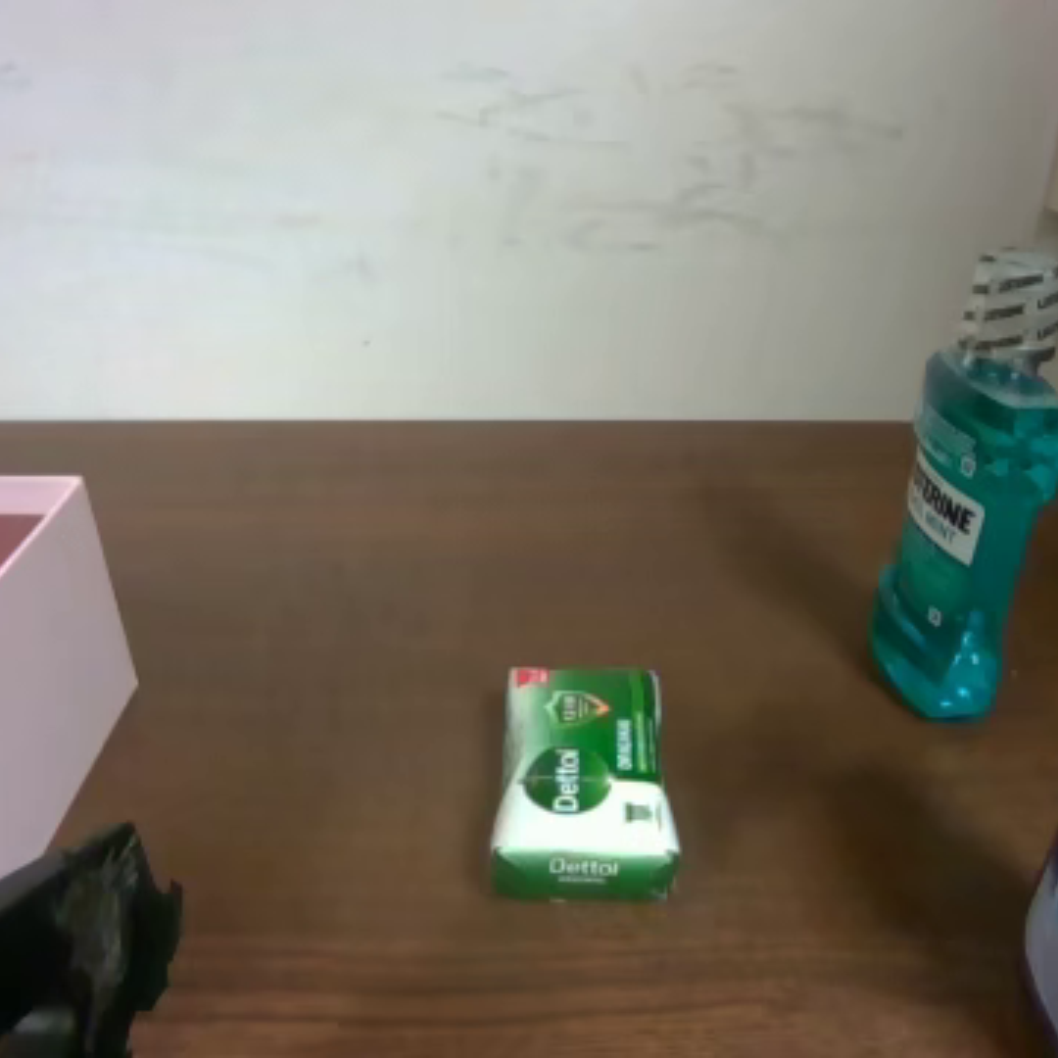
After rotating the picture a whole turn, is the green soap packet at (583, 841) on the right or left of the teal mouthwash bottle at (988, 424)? Left.
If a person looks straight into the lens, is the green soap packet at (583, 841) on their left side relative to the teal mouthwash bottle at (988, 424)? No.
